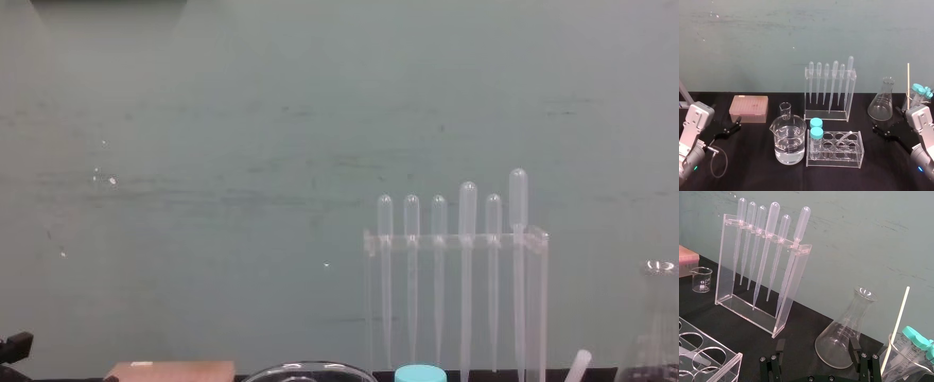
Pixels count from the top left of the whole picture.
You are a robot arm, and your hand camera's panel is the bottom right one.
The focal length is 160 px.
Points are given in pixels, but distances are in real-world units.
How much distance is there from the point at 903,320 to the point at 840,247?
1.257 feet

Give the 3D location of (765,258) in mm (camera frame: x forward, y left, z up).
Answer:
(277, 75, 53)

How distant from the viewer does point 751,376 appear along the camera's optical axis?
0.23m

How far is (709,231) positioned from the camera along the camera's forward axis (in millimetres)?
820

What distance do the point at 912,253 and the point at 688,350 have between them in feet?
2.13

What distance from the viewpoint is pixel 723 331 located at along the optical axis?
0.28m

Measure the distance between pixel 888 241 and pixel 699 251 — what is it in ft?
3.17

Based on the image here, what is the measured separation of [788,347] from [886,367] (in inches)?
7.05

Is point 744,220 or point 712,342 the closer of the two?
point 712,342

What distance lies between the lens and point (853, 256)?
614 mm

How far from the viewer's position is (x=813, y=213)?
61.5 centimetres

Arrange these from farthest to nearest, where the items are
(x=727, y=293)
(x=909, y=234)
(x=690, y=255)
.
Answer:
(x=909, y=234), (x=690, y=255), (x=727, y=293)

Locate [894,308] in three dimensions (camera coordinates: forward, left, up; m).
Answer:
(0.617, -0.343, -0.076)

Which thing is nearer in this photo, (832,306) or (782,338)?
(782,338)

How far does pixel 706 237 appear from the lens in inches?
33.14

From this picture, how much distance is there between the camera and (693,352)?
166mm

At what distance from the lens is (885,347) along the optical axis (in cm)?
27.7
